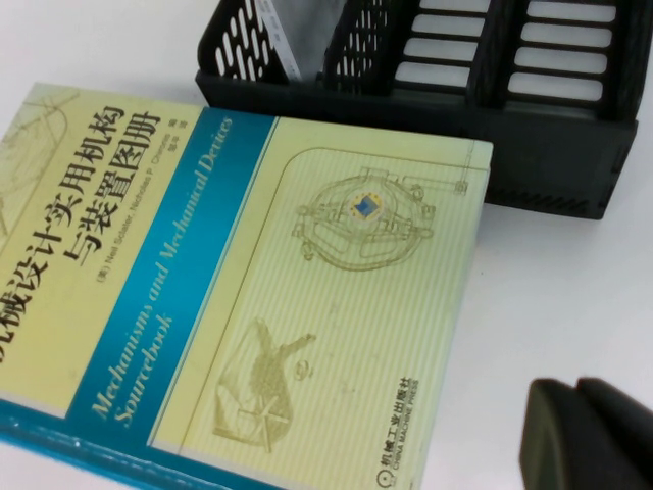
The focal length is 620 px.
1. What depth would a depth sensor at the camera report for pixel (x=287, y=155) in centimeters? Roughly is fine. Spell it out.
thirty-one centimetres
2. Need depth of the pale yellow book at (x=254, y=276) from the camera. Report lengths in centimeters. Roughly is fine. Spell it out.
twenty-nine centimetres
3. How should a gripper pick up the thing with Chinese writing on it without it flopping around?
Grip it firmly across its spine or closed edges so the covers and pages stay together.
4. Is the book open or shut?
It is shut, lying flat with its cover facing up.
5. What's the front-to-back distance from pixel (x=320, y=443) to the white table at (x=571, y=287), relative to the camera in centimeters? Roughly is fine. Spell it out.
twelve centimetres
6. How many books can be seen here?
Just one.
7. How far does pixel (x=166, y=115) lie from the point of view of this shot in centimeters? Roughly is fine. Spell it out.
thirty-three centimetres
